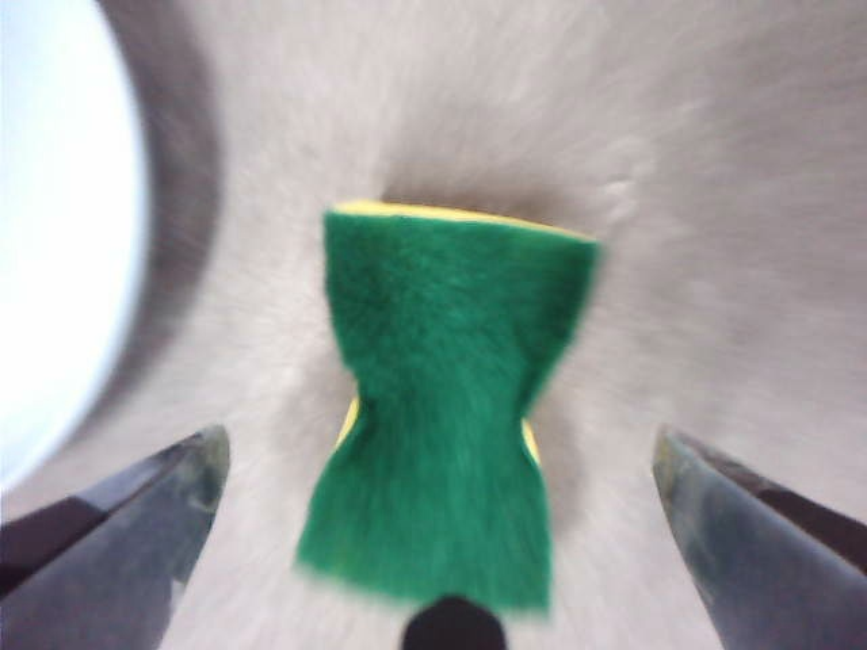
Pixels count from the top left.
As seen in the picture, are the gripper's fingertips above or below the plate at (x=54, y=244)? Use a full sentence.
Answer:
The gripper's fingertips appear below the plate at (x=54, y=244) in the picture.
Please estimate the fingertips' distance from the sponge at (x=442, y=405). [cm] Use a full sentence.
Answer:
The sponge at (x=442, y=405) sits 1.7 cm from the gripper's fingertips.
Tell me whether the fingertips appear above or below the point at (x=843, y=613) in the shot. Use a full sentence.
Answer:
The fingertips appear above the point at (x=843, y=613) in the shot.
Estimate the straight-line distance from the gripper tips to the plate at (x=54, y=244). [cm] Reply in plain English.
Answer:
Straight-line range from the fingertips to the plate at (x=54, y=244): 13.0 cm.
